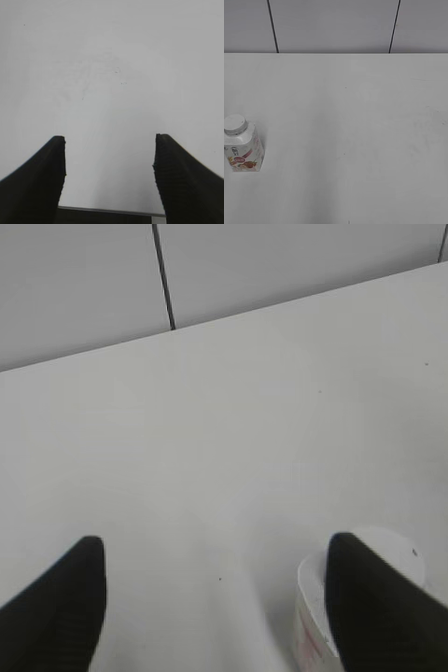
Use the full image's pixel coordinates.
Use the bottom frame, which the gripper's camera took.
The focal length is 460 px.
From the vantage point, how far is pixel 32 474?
0.431m

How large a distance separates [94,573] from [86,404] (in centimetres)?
42.0

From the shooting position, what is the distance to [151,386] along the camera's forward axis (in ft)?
1.675

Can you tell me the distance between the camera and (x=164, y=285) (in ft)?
1.850

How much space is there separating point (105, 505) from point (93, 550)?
30.2 centimetres

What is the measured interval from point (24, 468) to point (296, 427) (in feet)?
0.866

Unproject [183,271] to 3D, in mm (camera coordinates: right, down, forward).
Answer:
(-50, -217, 558)

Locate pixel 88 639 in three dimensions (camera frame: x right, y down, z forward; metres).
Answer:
(-0.029, 0.040, 0.098)

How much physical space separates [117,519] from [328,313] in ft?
1.229

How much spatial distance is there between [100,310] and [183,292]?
106 mm

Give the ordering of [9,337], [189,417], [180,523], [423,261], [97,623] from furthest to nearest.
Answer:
1. [423,261]
2. [9,337]
3. [189,417]
4. [180,523]
5. [97,623]

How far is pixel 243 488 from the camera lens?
395mm

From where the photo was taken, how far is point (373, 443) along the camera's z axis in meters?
0.419

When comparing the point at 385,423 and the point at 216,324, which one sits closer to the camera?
the point at 385,423

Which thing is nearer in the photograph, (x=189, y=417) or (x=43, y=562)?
(x=43, y=562)

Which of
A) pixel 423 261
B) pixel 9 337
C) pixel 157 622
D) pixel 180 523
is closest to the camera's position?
pixel 157 622

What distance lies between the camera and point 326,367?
1.651 feet

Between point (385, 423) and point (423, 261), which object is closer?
point (385, 423)

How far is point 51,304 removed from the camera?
535mm

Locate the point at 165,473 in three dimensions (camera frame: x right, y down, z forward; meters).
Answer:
(-0.053, 0.023, 0.416)

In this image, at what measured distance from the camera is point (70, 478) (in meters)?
0.422

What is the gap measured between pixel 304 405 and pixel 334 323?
159 millimetres

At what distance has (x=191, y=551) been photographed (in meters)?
0.355
